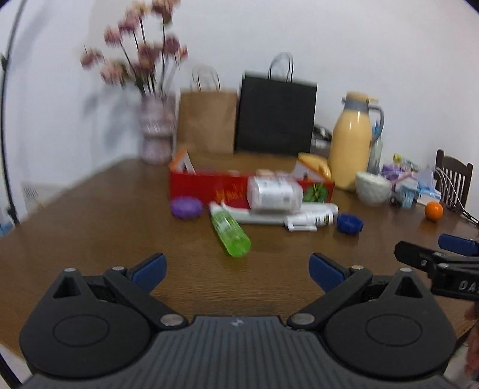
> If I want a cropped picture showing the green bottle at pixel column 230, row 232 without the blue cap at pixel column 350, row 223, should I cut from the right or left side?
right
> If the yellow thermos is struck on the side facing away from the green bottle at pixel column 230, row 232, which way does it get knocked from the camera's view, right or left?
left
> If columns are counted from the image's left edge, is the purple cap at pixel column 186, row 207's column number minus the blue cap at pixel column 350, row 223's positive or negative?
negative
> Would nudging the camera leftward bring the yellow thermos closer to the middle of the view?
no
